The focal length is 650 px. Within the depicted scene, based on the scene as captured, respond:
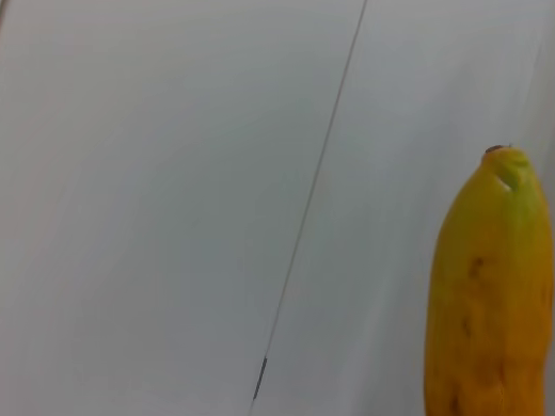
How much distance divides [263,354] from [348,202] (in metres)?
0.19

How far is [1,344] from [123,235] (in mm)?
103

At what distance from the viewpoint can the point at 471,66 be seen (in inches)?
37.35

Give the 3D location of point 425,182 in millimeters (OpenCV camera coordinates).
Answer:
(202, -34, 896)

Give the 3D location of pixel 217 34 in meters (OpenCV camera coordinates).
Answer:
(-0.044, -0.126, 0.478)

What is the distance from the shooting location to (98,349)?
44.2 cm

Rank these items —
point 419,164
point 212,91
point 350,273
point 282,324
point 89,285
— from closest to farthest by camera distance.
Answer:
point 89,285
point 212,91
point 282,324
point 350,273
point 419,164

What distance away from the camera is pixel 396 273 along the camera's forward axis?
0.88 meters

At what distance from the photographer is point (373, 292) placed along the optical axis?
0.82 m

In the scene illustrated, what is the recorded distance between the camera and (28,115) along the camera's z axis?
36.1cm

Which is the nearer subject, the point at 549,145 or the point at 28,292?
the point at 28,292

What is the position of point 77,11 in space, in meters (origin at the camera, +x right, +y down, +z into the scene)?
(-0.114, -0.112, 0.375)

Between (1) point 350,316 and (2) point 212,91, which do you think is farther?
(1) point 350,316

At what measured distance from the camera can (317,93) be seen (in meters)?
0.61

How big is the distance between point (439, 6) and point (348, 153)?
25.5cm

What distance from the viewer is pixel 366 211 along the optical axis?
0.76 m

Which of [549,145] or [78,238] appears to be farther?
[549,145]

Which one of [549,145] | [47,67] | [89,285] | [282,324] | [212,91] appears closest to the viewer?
[47,67]

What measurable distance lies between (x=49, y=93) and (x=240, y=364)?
323mm

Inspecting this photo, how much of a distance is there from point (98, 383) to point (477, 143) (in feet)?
2.58

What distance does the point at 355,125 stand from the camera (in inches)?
27.14

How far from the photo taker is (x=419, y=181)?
88.0cm

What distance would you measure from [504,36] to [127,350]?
2.753 feet
